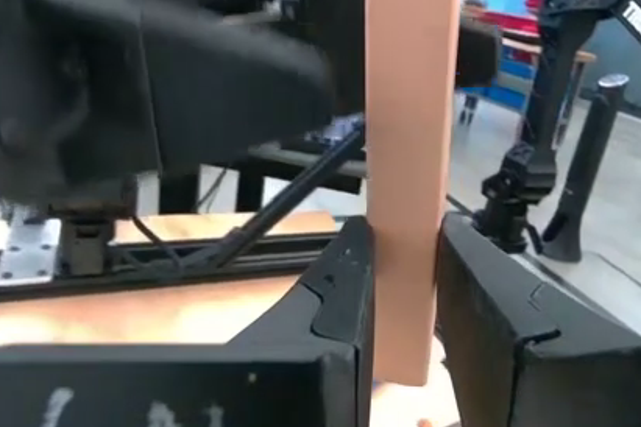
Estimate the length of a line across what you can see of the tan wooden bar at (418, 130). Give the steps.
Real span ≈ 1.5 cm
Edges: (367, 130), (449, 130)
Apparent span = 449 - 367 = 82 px
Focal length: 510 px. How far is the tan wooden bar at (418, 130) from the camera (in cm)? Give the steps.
Distance = focal length · real span / apparent span = 510 · 1.5 / 82 = 9.3 cm
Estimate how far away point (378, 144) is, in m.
0.091
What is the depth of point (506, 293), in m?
0.070
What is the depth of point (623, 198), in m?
4.038
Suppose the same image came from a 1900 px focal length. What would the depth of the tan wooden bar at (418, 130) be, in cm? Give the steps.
Distance = focal length · real span / apparent span = 1900 · 1.5 / 82 = 34.8 cm
